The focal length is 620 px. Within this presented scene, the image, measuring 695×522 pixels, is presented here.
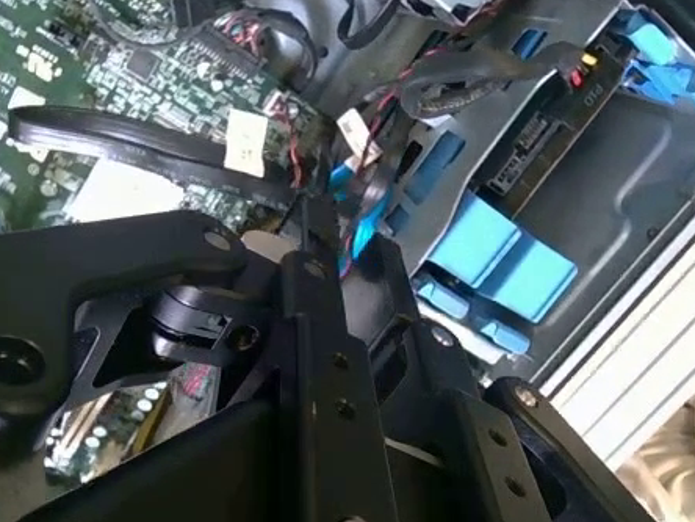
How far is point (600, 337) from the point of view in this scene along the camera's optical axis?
227 millimetres

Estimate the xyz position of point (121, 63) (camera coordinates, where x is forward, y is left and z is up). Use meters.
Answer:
(0.287, 0.106, 0.093)

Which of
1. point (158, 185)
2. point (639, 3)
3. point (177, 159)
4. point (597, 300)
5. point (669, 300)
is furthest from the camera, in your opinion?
point (669, 300)

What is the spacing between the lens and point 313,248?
5.08 inches

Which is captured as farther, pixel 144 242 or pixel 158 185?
pixel 158 185

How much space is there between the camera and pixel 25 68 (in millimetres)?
279

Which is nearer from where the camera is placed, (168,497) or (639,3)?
(168,497)

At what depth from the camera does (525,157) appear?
0.688 feet

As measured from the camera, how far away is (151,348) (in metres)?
0.100

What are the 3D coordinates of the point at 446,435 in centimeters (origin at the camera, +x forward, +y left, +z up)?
(9.3, -1.5, -2.6)

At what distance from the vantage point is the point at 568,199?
273mm

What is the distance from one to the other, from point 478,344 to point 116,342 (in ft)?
0.527

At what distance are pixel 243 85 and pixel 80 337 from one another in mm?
237

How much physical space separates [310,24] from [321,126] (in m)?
0.050

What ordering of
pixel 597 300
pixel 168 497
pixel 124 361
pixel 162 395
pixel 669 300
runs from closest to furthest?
pixel 168 497, pixel 124 361, pixel 597 300, pixel 162 395, pixel 669 300

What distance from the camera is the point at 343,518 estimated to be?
0.216 ft

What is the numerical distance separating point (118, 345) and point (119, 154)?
91 millimetres

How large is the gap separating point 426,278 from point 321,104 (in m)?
0.148

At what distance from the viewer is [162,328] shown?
0.100 metres

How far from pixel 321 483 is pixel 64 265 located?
0.150 ft

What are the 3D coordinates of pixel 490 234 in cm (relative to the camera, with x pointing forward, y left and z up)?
(21.3, -4.8, 0.9)

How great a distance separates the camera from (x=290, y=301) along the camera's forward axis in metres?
0.106
